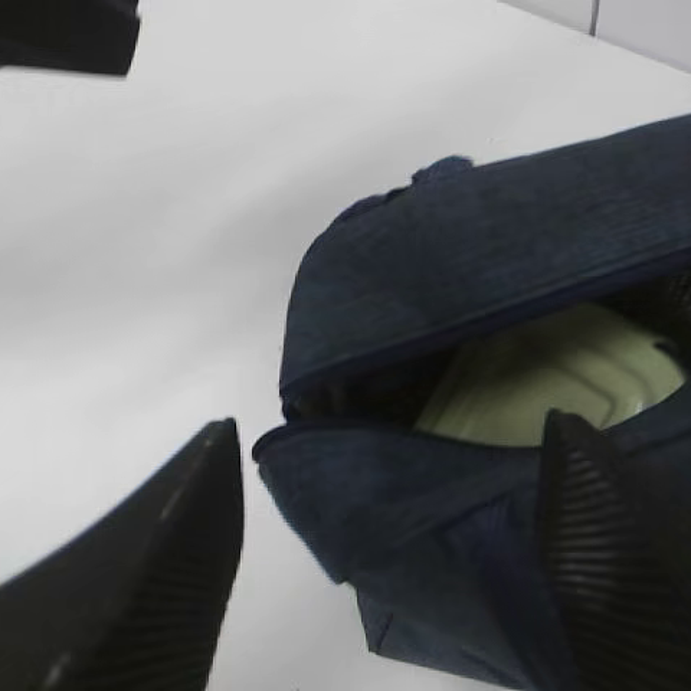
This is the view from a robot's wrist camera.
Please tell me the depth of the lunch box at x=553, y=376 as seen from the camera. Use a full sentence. The lunch box at x=553, y=376 is at a depth of 9.7in.
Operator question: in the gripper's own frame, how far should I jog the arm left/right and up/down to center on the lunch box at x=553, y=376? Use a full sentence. Aligning the claw with the lunch box at x=553, y=376 in the gripper frame takes 2.3in to the right and 1.9in down.
